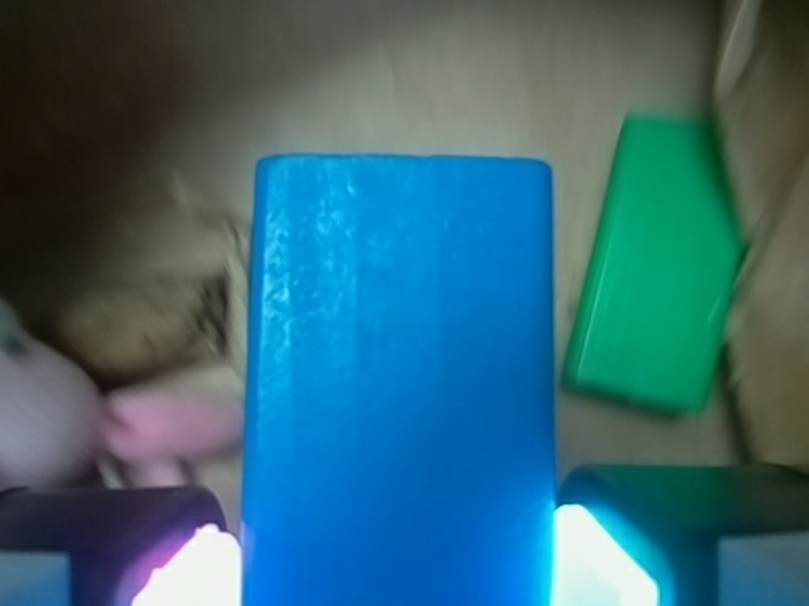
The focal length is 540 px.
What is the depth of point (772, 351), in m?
0.12
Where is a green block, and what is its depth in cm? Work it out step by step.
Pixel: (655, 266)
Edges: (631, 405), (699, 118)
Size in pixels = sqrt((699 - 631)^2 + (405 - 118)^2) = 295 px
Physical size: about 6.3 cm
Depth = focal length * physical size / size in pixels = 540 * 6.3 / 295 = 11.5 cm
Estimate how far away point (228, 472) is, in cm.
13.0
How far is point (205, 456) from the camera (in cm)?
12.3
